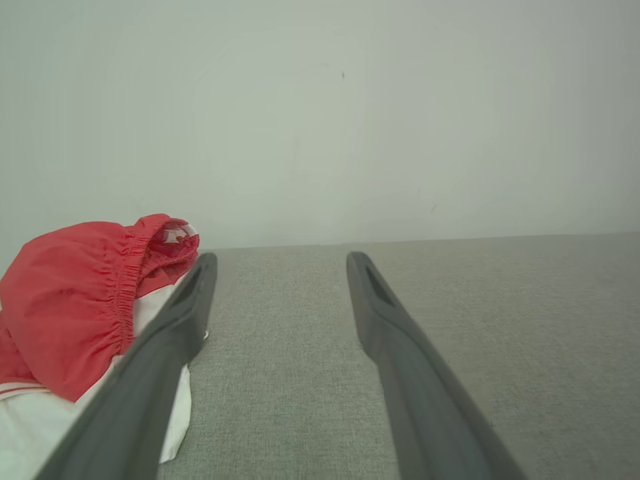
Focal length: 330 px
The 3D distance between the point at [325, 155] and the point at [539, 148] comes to 39 cm.
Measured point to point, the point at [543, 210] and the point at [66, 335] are 80 cm apart.
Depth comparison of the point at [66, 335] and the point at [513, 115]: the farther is the point at [513, 115].
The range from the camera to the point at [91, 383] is 20 cm.
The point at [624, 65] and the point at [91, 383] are 89 cm apart.
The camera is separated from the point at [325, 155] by 62 cm.
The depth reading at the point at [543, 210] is 69 cm.
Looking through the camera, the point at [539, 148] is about 64 cm away.
